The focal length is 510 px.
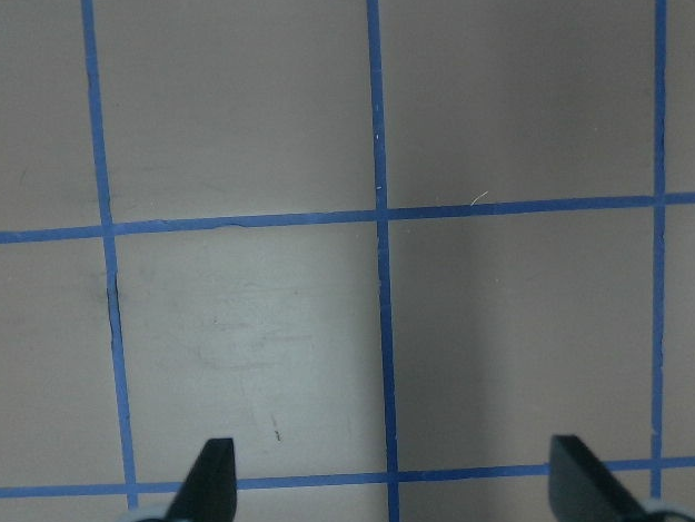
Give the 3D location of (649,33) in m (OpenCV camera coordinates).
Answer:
(0.254, -0.191, 0.429)

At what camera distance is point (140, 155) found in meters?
0.45

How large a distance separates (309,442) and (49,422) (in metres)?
0.24

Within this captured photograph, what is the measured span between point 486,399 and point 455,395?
0.03m

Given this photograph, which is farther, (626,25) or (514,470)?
(514,470)

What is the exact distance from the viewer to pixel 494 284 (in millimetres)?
451

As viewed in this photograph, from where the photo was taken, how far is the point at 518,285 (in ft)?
1.48

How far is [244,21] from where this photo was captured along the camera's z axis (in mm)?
433

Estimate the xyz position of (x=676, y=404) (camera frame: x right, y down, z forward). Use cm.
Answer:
(29.6, 12.9, 45.9)

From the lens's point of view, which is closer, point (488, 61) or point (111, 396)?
point (488, 61)

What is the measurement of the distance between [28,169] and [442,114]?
36.1cm

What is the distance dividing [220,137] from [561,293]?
326mm

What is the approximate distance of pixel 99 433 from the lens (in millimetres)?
469

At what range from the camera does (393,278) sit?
17.80 inches

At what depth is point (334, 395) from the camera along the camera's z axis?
463 millimetres

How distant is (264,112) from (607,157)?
0.974 feet

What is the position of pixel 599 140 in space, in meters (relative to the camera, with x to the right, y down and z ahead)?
(0.216, -0.103, 0.438)

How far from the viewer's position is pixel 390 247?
0.45 metres

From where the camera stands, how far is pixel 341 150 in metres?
0.44

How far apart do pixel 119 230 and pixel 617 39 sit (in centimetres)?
45.6
